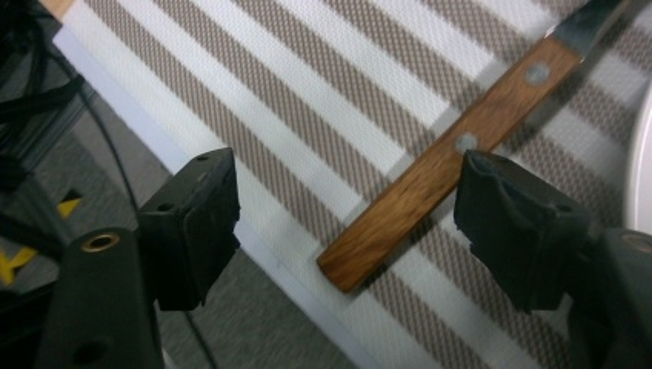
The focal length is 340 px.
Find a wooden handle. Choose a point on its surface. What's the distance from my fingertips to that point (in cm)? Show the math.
Where the fingertips would meet: at (340, 170), depth ≈ 10.8 cm
Wooden handle: at (351, 257), depth ≈ 11.4 cm
Forward = object depth - fingertip depth = 11.4 - 10.8 = 0.6 cm
Right of the fingertips ≈ 0.4 cm
Down from the fingertips ≈ 2.9 cm
Total distance = √(forward² + right² + down²) = √(0.6² + 0.4² + 2.9²) = 3.0 cm
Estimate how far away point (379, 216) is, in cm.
11.2
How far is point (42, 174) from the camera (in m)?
1.04
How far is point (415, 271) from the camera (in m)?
0.12
